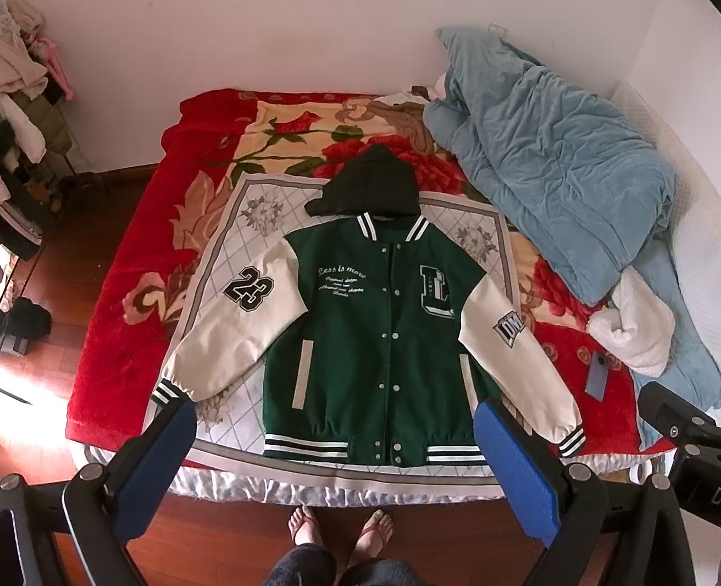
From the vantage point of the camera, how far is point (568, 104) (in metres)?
0.828

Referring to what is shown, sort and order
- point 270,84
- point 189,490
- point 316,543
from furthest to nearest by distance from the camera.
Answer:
point 270,84 → point 316,543 → point 189,490

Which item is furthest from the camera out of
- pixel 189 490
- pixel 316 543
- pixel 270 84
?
pixel 270 84

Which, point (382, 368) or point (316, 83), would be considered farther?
point (316, 83)

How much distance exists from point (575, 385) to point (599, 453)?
20.8cm

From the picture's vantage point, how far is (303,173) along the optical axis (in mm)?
1034

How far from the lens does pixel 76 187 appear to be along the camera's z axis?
1.609 metres

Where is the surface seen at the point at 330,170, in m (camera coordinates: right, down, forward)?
(-0.096, -0.405, 1.051)

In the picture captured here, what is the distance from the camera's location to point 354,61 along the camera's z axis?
1242 mm

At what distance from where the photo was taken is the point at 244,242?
0.882m

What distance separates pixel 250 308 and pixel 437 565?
110.6 cm

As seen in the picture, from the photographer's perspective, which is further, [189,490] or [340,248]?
[340,248]

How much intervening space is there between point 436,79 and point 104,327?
163.1 centimetres

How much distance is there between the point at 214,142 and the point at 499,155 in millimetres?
1027

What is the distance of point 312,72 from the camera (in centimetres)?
128.5

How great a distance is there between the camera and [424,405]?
2.193 ft

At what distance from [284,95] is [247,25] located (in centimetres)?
40.2

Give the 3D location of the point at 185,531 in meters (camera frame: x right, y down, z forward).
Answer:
(-0.627, 0.881, 0.866)

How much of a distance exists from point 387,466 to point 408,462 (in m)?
0.046

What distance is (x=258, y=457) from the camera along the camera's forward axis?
0.612 metres

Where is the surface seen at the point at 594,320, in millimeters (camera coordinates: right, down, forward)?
(701, 73, 812)

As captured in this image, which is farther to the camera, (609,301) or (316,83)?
(316,83)

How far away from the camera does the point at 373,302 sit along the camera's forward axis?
2.648 ft
